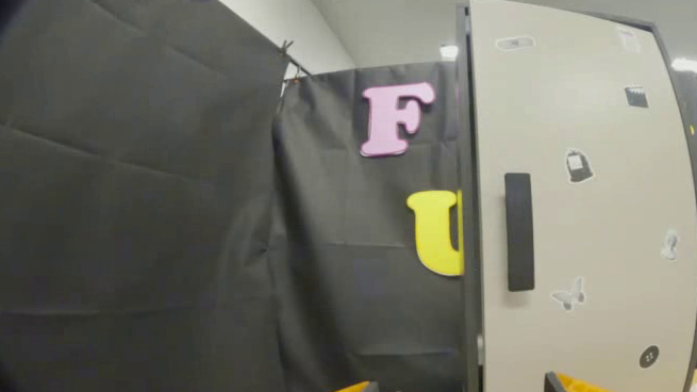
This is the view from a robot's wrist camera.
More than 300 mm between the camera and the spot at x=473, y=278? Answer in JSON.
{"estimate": true}

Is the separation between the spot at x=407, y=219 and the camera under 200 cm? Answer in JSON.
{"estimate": true}

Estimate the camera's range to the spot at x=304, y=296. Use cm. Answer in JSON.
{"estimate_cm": 113.9}

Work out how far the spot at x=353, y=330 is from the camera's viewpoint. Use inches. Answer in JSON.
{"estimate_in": 41.3}

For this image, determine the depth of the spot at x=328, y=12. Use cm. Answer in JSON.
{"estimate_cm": 260.0}

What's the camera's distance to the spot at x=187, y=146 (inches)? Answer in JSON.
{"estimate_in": 38.1}

